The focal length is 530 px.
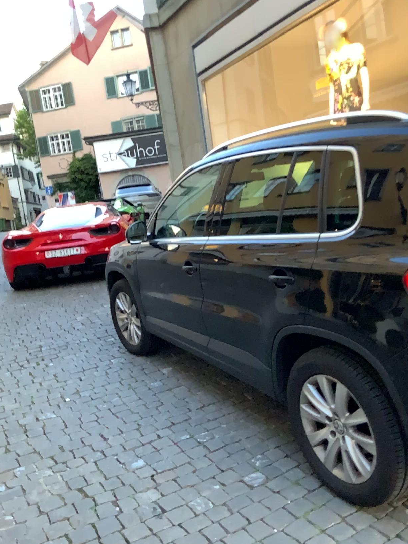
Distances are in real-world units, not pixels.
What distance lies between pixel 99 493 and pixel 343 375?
4.27ft

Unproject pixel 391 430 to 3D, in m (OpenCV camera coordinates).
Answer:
(0.70, 0.60, 2.01)

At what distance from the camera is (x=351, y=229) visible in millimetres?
2164

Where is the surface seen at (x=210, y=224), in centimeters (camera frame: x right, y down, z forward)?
(4, -27, 307)

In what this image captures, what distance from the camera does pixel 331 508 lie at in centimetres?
229

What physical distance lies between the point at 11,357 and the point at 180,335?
2.03 metres

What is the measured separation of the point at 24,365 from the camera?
459 cm

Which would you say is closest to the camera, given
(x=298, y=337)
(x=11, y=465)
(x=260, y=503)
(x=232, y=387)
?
(x=260, y=503)

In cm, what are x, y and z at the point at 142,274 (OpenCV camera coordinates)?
(-45, 2, 390)

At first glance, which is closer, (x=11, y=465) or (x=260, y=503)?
(x=260, y=503)

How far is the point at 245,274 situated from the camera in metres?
2.69

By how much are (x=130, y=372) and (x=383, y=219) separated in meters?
2.66

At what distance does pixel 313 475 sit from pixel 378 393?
689mm

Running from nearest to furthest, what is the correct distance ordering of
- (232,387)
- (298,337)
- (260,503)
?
(260,503)
(298,337)
(232,387)

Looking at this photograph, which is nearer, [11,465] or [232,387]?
[11,465]

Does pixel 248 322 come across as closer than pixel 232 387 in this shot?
Yes

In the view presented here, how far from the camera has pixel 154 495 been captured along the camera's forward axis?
98.4 inches

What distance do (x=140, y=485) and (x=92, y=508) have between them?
25cm

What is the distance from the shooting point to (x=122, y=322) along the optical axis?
453 cm

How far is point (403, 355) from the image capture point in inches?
73.7

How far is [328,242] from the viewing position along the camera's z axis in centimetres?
225

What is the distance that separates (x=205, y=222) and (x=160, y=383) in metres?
1.41

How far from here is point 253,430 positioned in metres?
3.05
